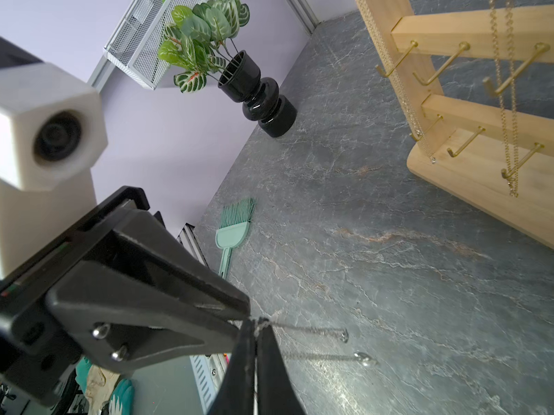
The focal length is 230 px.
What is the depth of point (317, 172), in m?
0.445
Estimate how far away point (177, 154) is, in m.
0.653
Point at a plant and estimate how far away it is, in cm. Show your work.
Pixel: (206, 25)
Edge pixels: (164, 28), (229, 53)
Size in pixels = √((229 - 164)² + (53 - 28)²) = 70 px
Actual size ≈ 14.3 cm
Depth = focal length · actual size / size in pixels = 230 · 14.3 / 70 = 47.0 cm
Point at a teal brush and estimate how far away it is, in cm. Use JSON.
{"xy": [236, 215], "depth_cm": 56.8}
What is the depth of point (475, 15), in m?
0.147
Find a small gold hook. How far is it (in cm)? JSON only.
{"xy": [414, 44], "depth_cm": 18.5}
